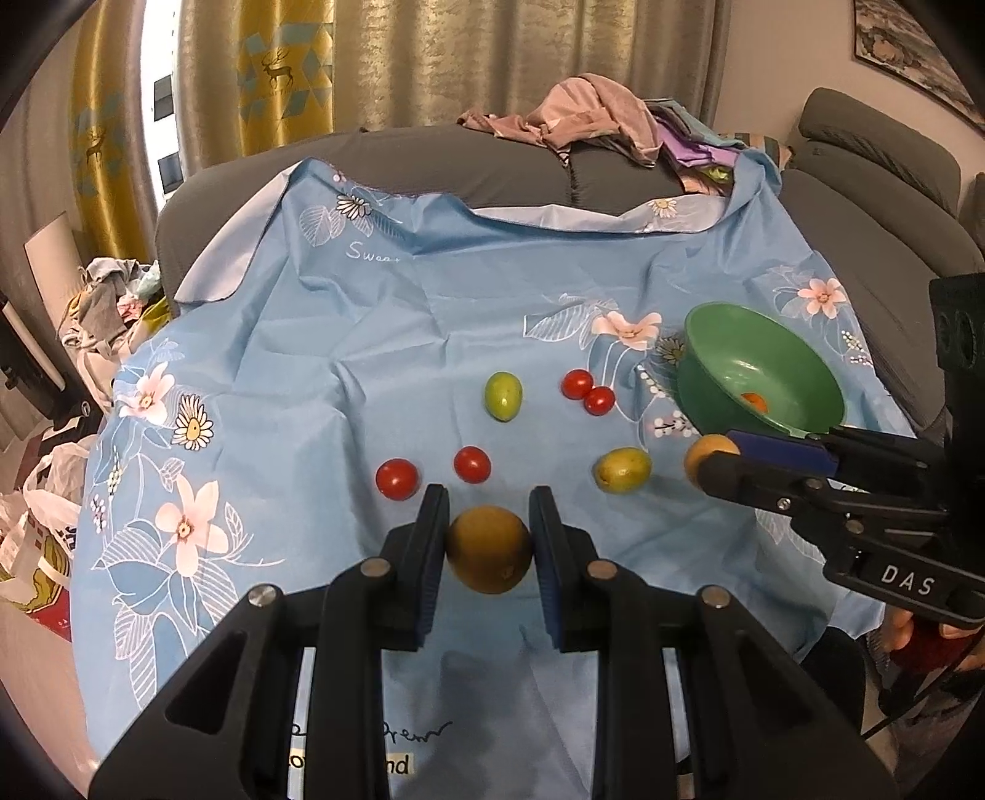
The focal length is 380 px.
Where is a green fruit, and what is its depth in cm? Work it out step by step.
Pixel: (504, 392)
Opposite edges: (503, 372), (503, 421)
Size in the image = 421 - 372 = 49 px
Real size ≈ 4.3 cm
Depth = focal length · real size / size in the image = 380 · 4.3 / 49 = 33.3 cm
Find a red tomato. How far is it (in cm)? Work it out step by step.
Pixel: (398, 479)
Opposite edges: (397, 458), (397, 500)
Size in the image = 500 - 458 = 42 px
Real size ≈ 3.1 cm
Depth = focal length · real size / size in the image = 380 · 3.1 / 42 = 28.0 cm
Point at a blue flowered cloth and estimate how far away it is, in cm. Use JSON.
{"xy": [340, 334], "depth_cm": 39.4}
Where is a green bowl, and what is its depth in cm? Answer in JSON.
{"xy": [737, 351], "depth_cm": 39.6}
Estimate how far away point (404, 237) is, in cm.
53.8
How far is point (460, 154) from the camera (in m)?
0.542
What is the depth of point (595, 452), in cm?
31.3
